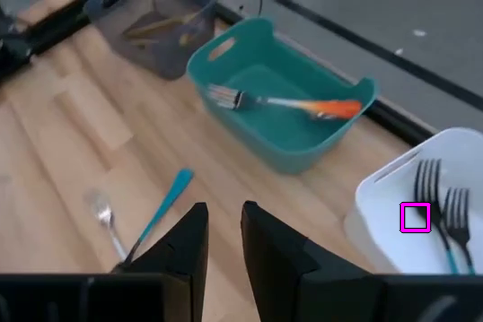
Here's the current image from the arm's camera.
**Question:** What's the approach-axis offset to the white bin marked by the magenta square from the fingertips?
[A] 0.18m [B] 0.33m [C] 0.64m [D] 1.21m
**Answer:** [A]

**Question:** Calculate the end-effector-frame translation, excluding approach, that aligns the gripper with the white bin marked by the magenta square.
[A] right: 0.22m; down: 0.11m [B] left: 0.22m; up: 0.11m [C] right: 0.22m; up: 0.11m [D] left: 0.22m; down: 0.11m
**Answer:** [A]

